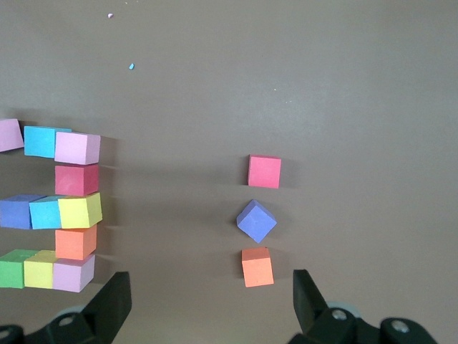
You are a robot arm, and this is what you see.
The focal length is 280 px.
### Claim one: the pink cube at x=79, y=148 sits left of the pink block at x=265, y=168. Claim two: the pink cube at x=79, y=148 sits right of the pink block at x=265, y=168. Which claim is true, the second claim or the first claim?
the first claim

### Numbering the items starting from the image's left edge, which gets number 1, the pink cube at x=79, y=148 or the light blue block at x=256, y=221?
the pink cube

